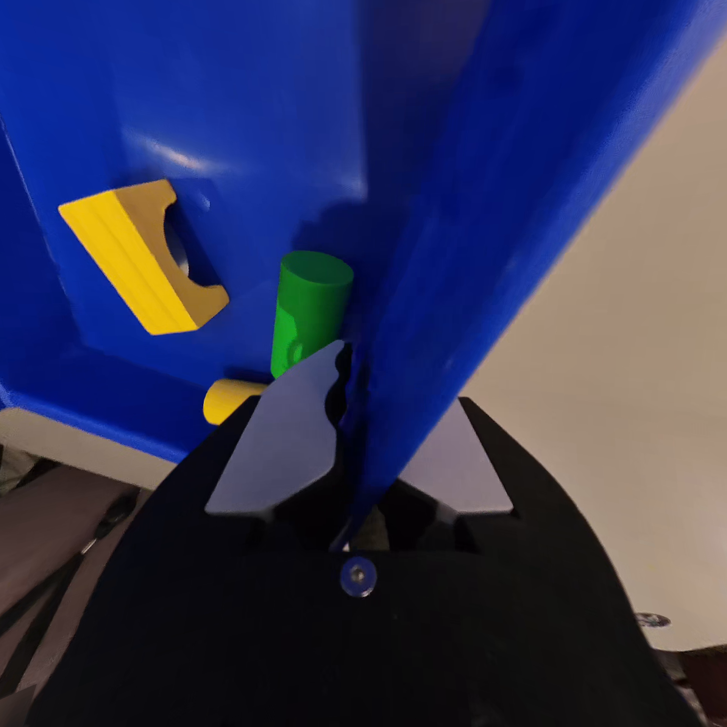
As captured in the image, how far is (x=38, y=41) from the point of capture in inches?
4.59

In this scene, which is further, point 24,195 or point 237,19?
point 24,195

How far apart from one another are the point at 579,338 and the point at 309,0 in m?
0.164

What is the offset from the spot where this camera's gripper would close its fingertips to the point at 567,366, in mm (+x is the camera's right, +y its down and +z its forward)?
(105, 8, 9)

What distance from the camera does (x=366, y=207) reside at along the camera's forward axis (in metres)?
0.125

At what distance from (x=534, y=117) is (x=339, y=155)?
0.087m

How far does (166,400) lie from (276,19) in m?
0.197

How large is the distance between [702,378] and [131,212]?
25.9cm

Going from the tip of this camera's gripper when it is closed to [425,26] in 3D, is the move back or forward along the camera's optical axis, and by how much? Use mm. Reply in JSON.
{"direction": "back", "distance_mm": 53}

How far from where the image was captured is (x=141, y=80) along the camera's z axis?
0.116 m

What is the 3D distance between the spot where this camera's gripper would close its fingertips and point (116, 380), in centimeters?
17.1

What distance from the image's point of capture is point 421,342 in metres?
0.071

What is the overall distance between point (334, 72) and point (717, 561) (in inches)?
15.12

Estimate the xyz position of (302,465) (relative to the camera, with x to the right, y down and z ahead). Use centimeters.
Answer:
(-1.5, 2.5, 7.4)

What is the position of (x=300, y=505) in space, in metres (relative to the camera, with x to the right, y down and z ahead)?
(-0.014, 0.031, 0.067)

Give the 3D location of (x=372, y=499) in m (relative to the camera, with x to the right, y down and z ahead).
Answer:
(0.002, 0.034, 0.078)

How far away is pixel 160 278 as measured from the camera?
12.9cm

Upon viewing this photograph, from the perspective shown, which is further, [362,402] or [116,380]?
[116,380]

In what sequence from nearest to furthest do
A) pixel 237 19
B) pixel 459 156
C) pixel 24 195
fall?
pixel 459 156 < pixel 237 19 < pixel 24 195

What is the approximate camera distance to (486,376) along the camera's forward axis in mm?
168

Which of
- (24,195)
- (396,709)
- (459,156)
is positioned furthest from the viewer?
(24,195)

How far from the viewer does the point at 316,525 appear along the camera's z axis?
7.5cm

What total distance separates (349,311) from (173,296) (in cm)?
7.8

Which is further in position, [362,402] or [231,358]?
[231,358]

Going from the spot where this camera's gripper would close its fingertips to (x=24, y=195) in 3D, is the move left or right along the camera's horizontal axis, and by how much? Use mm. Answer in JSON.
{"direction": "left", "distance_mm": 170}

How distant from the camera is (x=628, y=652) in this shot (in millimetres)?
45

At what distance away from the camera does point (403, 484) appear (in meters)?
0.069
